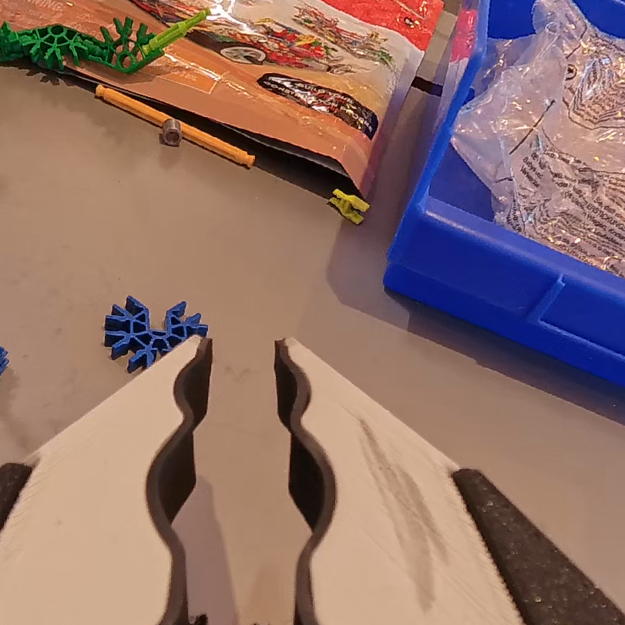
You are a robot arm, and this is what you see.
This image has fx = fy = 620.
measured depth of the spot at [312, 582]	7 cm
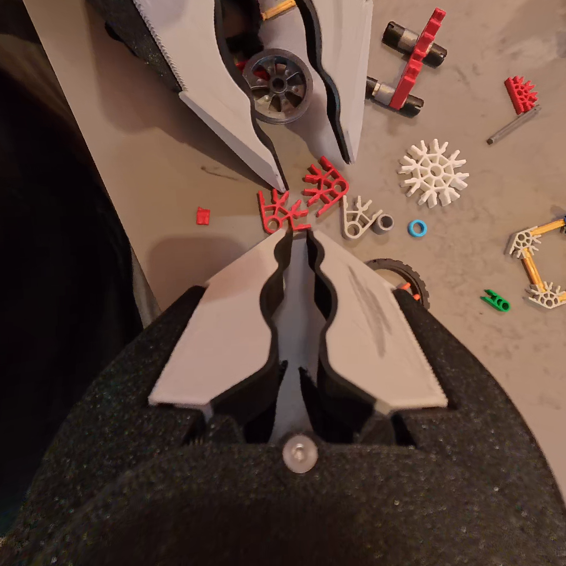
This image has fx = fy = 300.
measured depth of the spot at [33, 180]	17 cm
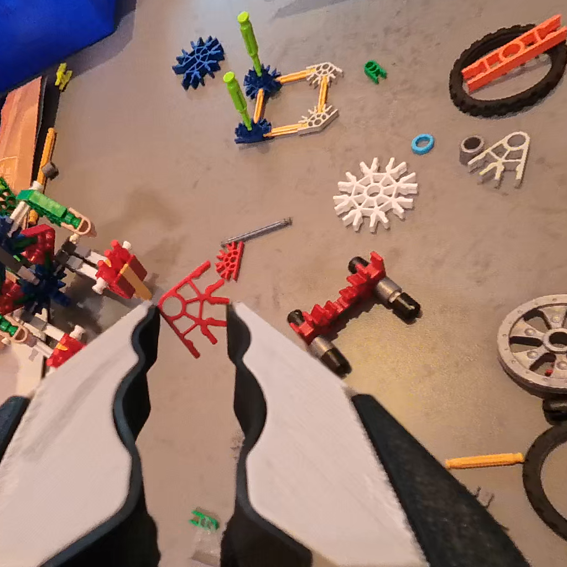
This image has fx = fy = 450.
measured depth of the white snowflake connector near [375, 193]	25 cm
